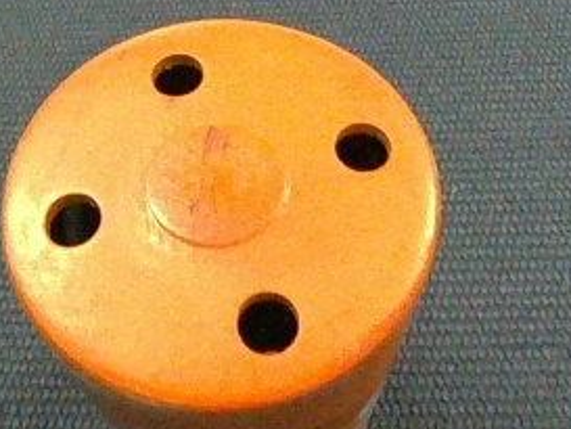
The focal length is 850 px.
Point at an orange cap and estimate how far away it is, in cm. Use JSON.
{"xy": [220, 220], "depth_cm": 8.0}
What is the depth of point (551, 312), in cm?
16.0
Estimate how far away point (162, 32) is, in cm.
9.4
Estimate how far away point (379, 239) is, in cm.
7.9
